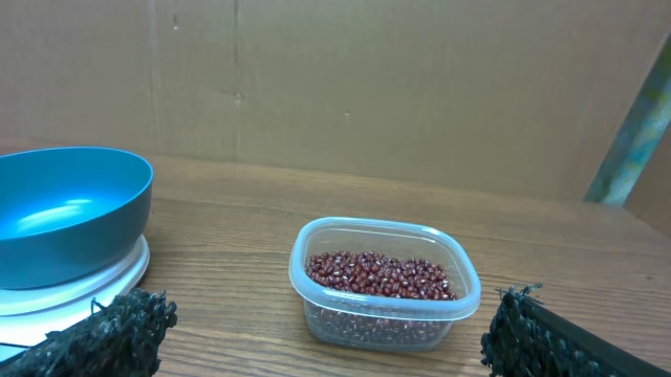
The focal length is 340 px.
If the left and right halves of the photo were swapped, would the part of the scale located at <40, 310> end up in the left half?
A: no
B: yes
-> A
Say the scale located at <40, 310> is blown leftward. Does it drift toward the middle or the edge of the image?
A: the edge
B: the middle
-> A
If one sentence says the bowl located at <76, 189> is not left of centre and another says the bowl located at <76, 189> is not right of centre, which sentence is correct, the second or the first?
A: the second
B: the first
-> A
For a person standing where the camera is and facing the same way, which hand, left or right, is nearer to the bowl located at <76, 189>?
A: left
B: right
-> A
